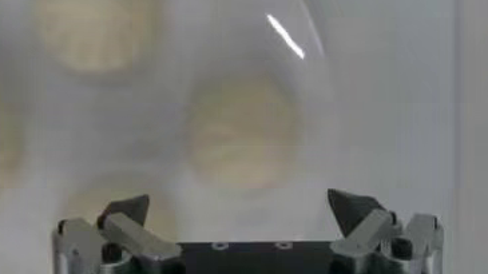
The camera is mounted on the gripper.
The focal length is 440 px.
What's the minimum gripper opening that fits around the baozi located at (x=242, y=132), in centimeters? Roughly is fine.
8 cm
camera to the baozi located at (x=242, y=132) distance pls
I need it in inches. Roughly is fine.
12 in
